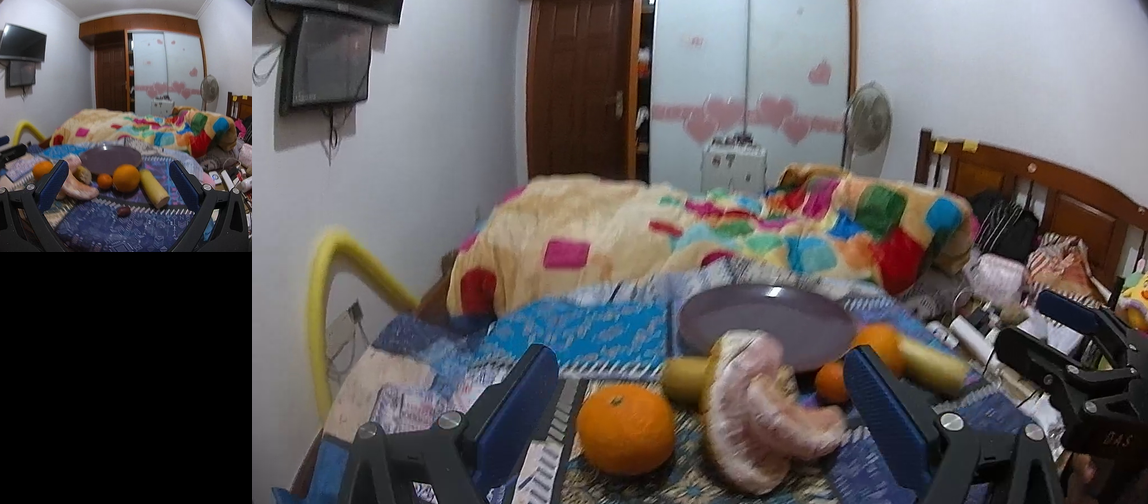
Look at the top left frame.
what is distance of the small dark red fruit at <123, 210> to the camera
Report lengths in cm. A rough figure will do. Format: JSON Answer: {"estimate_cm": 18}
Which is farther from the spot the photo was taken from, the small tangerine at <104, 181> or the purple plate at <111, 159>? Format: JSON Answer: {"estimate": "purple plate"}
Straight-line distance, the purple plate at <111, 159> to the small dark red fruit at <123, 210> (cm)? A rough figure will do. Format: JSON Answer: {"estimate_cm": 21}
